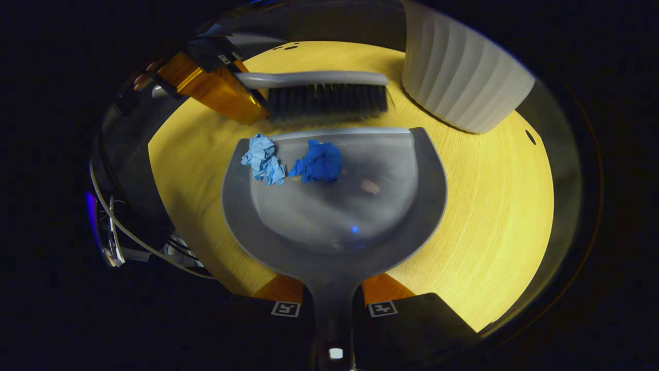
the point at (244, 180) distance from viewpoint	15.1 centimetres
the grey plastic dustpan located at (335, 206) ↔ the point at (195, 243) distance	18.9 centimetres
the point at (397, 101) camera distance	17.4 centimetres
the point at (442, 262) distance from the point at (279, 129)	23.7 centimetres
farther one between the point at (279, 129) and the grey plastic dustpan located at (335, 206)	the point at (279, 129)
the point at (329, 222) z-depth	14.0 centimetres
